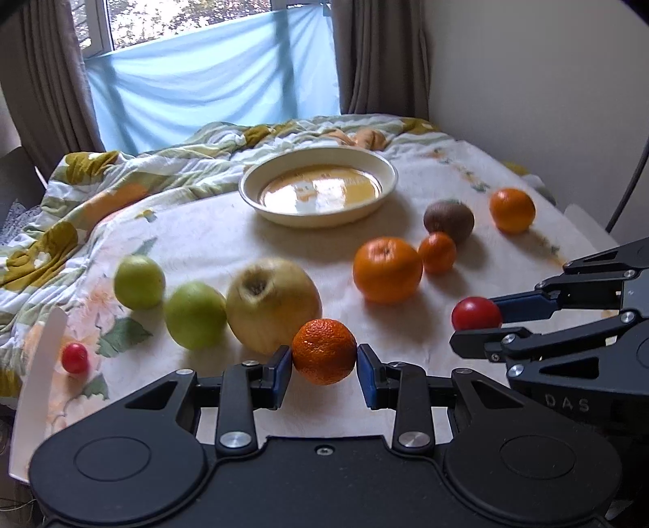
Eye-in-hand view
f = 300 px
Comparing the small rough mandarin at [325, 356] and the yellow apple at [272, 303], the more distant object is the yellow apple.
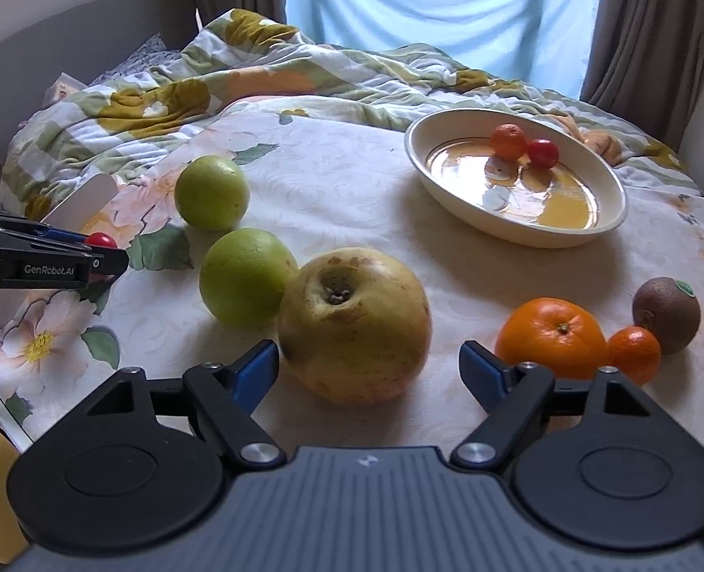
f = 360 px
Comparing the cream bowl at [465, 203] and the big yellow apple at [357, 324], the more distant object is the cream bowl.
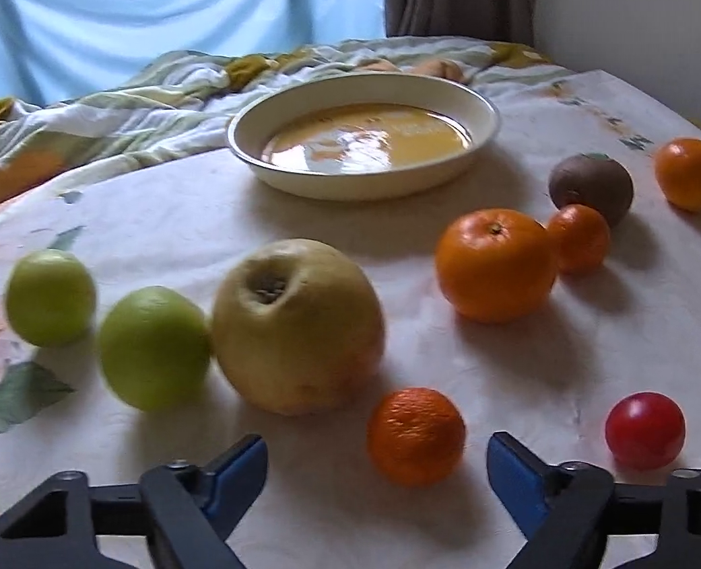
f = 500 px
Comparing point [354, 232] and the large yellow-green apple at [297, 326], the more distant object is point [354, 232].
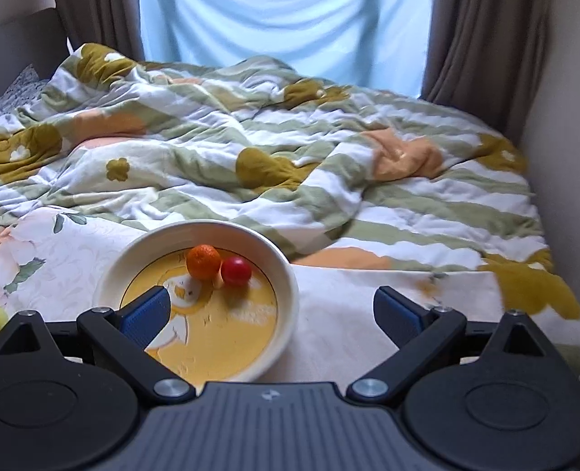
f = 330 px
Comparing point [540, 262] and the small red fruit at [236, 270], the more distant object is point [540, 262].
